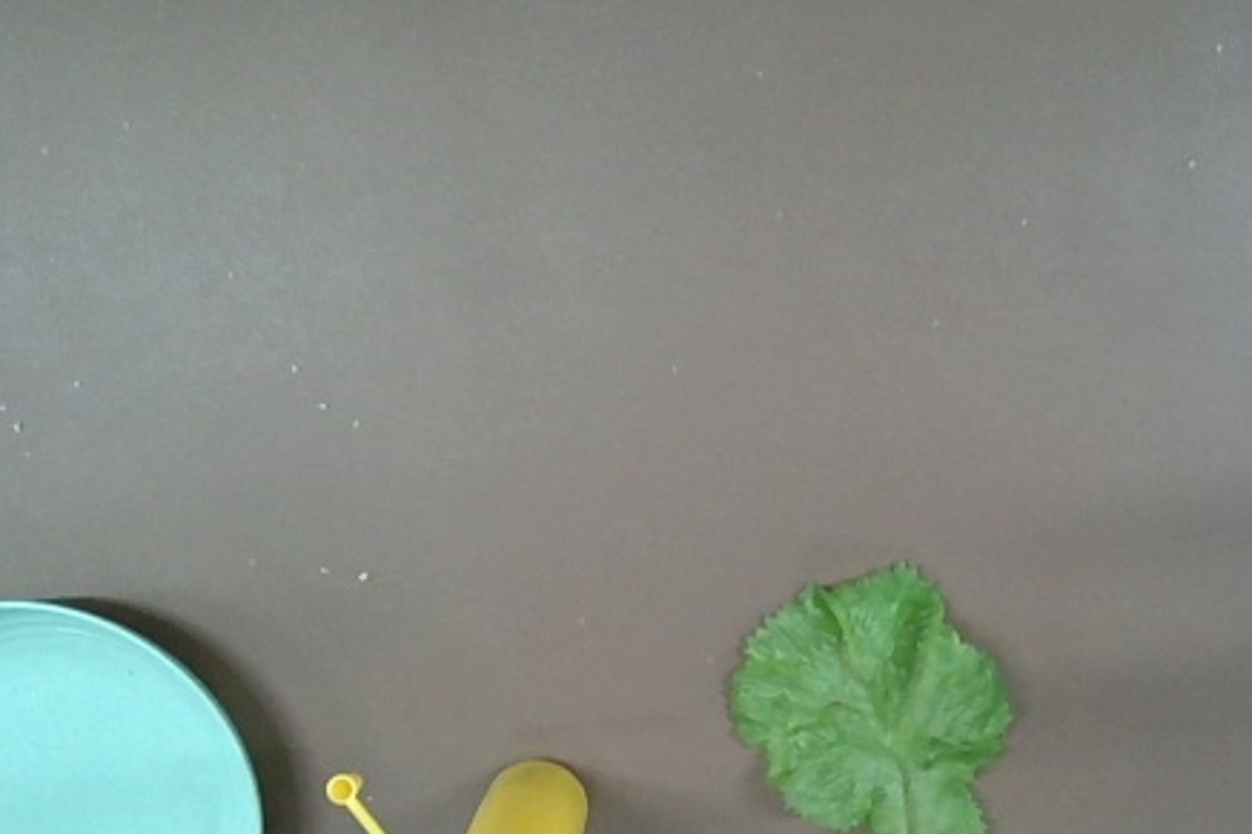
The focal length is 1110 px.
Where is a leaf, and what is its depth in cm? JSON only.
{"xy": [875, 712], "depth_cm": 50.0}
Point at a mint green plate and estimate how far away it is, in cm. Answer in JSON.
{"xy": [47, 789], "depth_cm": 51.8}
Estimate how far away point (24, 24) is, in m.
0.455
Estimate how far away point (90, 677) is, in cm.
50.4
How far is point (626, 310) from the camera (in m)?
0.476
